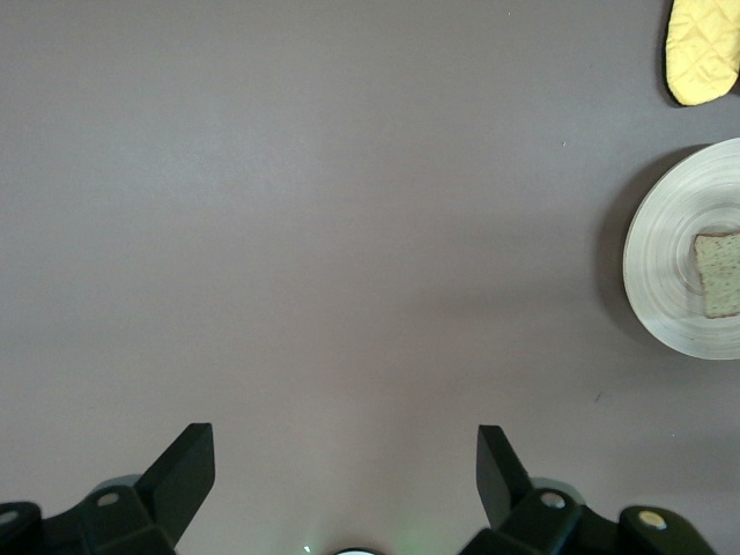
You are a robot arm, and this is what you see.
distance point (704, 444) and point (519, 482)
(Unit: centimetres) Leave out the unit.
77.4
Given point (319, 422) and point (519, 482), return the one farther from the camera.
point (319, 422)
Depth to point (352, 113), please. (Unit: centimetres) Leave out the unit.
59.0
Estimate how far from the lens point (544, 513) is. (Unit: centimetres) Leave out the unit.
10.0
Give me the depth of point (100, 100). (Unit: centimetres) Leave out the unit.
58.4
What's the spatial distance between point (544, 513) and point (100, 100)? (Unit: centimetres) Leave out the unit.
69.2
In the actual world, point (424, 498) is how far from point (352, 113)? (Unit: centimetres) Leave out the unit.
58.5
